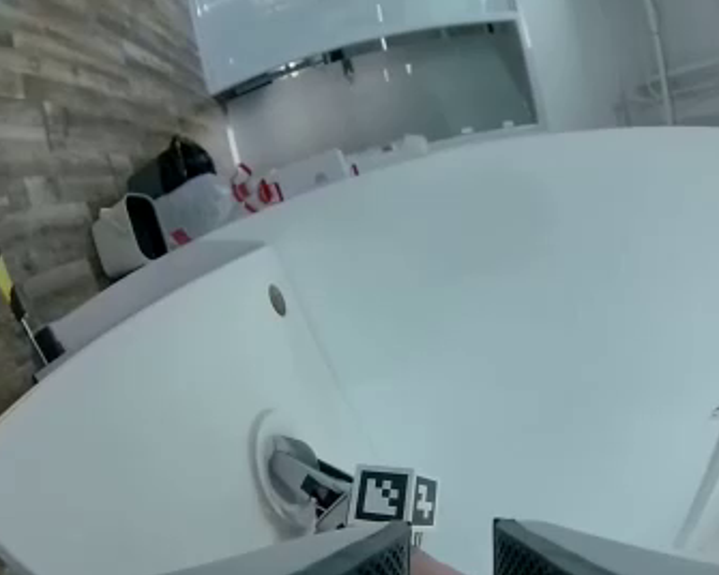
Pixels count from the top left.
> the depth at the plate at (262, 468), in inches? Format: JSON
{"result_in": 14.1}
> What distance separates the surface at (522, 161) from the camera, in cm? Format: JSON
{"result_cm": 61.6}
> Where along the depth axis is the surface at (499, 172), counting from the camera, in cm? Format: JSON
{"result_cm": 62.7}
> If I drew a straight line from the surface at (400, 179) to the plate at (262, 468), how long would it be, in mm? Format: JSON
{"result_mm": 551}
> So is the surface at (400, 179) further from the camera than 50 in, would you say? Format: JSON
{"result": false}
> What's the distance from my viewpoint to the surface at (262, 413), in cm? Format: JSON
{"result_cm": 42.9}
